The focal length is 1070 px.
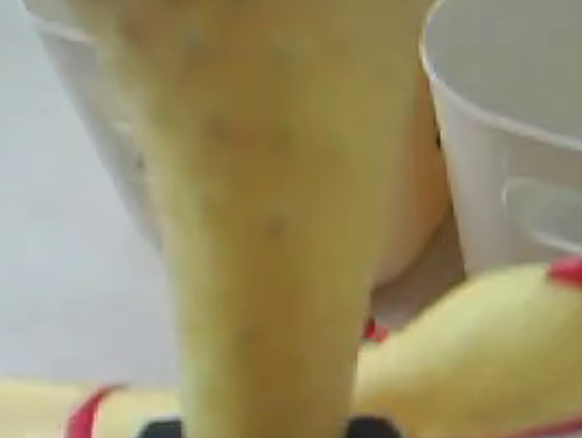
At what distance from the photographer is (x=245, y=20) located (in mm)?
80

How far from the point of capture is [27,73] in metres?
0.659

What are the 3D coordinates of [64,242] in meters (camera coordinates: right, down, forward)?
(-0.115, 0.012, 0.542)

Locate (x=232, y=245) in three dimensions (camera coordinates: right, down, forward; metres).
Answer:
(-0.005, 0.002, 0.089)

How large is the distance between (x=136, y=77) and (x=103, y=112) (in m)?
0.358

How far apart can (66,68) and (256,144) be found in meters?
0.358

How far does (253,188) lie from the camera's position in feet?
0.284

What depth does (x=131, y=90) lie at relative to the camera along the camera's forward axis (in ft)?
0.278

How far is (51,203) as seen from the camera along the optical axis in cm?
56.6

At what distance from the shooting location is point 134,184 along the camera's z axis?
1.532 ft

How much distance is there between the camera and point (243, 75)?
8.2 centimetres

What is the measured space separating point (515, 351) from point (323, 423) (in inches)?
5.88

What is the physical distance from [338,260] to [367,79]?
1.6cm

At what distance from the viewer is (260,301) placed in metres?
0.091

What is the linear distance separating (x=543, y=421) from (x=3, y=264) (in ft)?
1.167

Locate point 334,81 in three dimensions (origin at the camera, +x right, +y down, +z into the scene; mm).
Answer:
(3, -11, 85)

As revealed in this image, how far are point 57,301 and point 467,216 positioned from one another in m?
0.238

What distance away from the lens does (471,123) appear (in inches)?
13.03
